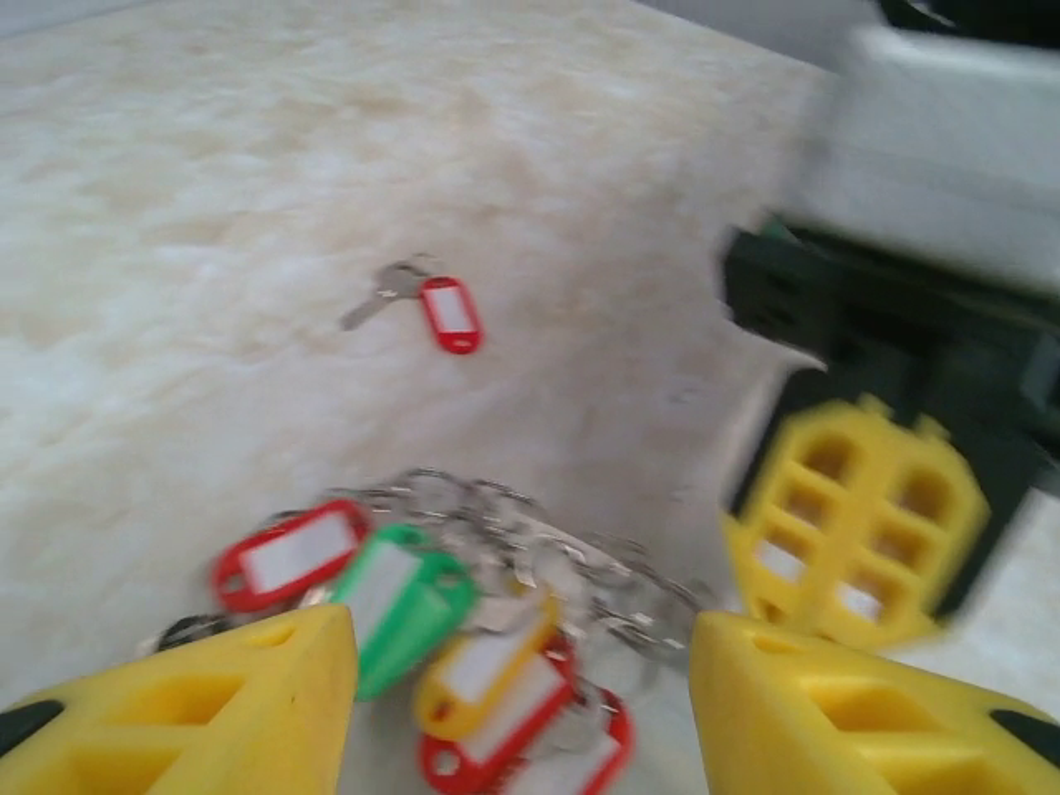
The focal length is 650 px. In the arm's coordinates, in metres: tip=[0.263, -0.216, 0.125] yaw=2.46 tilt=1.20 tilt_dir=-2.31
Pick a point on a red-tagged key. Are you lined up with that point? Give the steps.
Red-tagged key: pixel (262, 572)
Where the gripper would land, going straight down: (475, 787)
Gap right in the picture ~ -0.067 m
Gap up in the picture ~ 0.057 m
Picture right, in the arm's axes = (cos(yaw), sin(yaw)) = (cos(2.46), sin(2.46)) = (-0.777, 0.630)
Picture up, in the arm's axes = (-sin(yaw), cos(yaw)) = (-0.630, -0.777)
Move = gap right * picture right + gap up * picture up = -0.067 * (-0.777, 0.630) + 0.057 * (-0.630, -0.777) = (0.016, -0.086) m
Target = tip + move = (0.263, -0.216) + (0.016, -0.086) = (0.279, -0.302) m
Length of the move = sqrt(0.016**2 + (-0.086)**2) = 0.087 m
Lined up (within 0.02 m)? 0.087 >= 0.02, so no
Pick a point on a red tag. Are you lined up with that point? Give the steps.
Red tag: pixel (448, 298)
Where the gripper would land, going straight down: (475, 787)
Gap right in the picture ~ -0.022 m
Gap up in the picture ~ 0.204 m
Picture right, in the arm's axes = (cos(yaw), sin(yaw)) = (cos(2.46), sin(2.46)) = (-0.777, 0.630)
Picture up, in the arm's axes = (-sin(yaw), cos(yaw)) = (-0.630, -0.777)
Move = gap right * picture right + gap up * picture up = -0.022 * (-0.777, 0.630) + 0.204 * (-0.630, -0.777) = (-0.111, -0.172) m
Target = tip + move = (0.263, -0.216) + (-0.111, -0.172) = (0.152, -0.388) m
Length of the move = sqrt((-0.111)**2 + (-0.172)**2) = 0.205 m
Lined up (within 0.02 m)? 0.205 >= 0.02, so no
